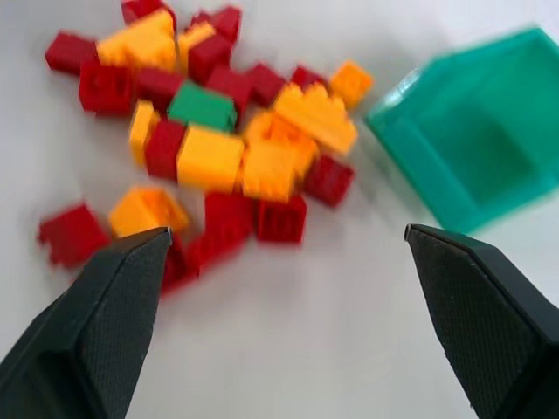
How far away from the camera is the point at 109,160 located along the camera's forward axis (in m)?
0.202

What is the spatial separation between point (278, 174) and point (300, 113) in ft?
0.145

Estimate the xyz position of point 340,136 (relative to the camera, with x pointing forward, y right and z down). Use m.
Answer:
(0.204, 0.039, -0.043)

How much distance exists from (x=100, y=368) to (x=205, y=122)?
0.156 m

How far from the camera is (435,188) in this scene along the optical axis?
0.205 m

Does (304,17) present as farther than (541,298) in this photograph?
Yes

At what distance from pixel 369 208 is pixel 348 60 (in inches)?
4.91

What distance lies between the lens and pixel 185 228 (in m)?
0.192

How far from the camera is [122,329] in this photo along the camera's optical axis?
0.230ft

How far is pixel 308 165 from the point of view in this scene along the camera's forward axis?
20.3cm

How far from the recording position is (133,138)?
0.598 feet

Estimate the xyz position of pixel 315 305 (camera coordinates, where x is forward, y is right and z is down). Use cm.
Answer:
(19.6, 2.3, 5.5)

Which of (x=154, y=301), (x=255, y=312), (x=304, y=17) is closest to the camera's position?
(x=154, y=301)

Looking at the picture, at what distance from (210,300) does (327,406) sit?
8.1 cm

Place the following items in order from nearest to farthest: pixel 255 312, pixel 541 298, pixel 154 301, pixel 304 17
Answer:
pixel 541 298 → pixel 154 301 → pixel 255 312 → pixel 304 17

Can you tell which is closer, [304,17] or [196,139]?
[196,139]

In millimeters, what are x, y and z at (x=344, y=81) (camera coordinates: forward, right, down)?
(240, 49, -89)

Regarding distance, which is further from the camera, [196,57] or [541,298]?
[196,57]

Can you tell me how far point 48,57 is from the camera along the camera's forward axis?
206mm

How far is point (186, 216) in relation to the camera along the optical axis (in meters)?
0.193

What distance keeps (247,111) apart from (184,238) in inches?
3.85

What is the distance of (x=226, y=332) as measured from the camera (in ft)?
0.591

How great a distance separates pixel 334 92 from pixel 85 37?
6.79 inches
